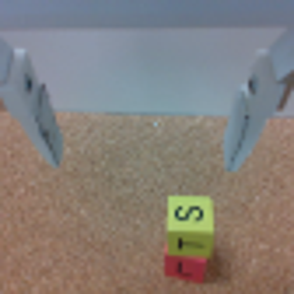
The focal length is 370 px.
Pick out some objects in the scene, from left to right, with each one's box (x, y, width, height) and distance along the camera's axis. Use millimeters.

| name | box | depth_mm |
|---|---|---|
| red letter cube | [164, 245, 42, 39] | 307 |
| yellow-green letter cube | [168, 196, 46, 63] | 279 |

